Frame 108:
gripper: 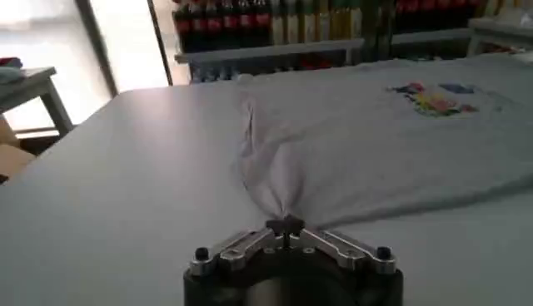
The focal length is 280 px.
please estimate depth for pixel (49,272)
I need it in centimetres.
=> 20.3 cm.
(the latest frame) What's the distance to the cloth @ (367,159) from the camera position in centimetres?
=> 30.1 cm.
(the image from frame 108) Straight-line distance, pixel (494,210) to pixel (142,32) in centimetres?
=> 207.4 cm.
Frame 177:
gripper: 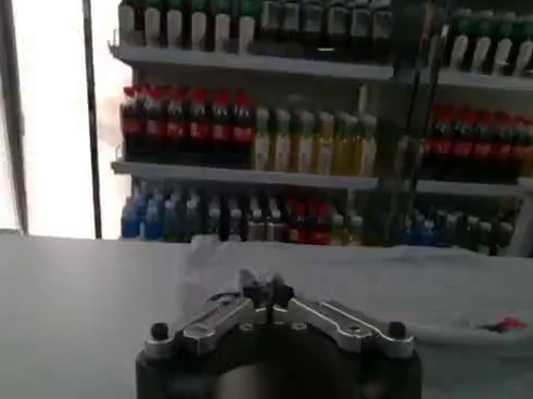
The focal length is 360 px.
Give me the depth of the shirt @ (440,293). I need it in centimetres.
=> 39.5 cm.
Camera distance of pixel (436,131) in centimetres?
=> 124.5 cm.
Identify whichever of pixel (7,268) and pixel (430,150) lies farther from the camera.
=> Pixel (430,150).
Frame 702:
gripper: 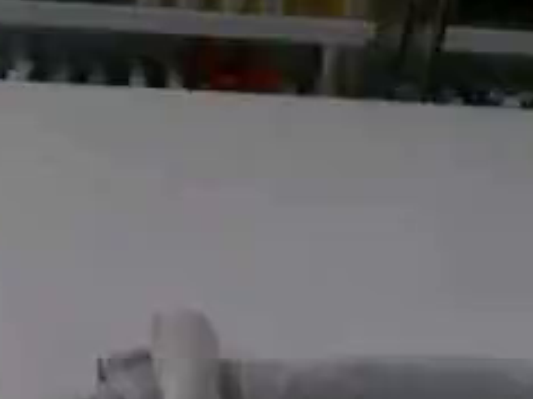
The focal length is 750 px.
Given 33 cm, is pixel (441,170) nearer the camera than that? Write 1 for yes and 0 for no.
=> 0
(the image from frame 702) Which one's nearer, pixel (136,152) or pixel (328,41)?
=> Pixel (136,152).
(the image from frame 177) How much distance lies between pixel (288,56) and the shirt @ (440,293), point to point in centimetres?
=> 94.7 cm.
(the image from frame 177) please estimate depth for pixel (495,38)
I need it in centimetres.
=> 120.8 cm.
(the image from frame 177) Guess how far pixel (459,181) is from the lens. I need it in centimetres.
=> 128.1 cm.
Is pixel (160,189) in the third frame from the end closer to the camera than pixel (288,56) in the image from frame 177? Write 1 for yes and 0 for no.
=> 1
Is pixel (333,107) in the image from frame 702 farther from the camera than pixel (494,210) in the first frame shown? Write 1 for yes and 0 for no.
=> 1
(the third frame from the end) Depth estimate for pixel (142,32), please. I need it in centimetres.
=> 181.3 cm.
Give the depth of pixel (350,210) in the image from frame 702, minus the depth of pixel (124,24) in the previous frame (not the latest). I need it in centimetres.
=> -64.3 cm.
